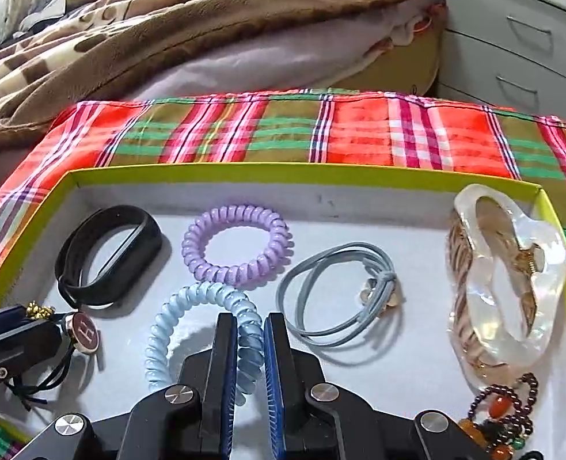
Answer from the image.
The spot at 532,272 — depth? 11.8 cm
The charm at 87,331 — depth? 14.1 cm
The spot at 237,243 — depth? 18.1 cm
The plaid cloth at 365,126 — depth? 23.5 cm
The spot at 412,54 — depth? 67.2 cm
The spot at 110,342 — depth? 14.8 cm
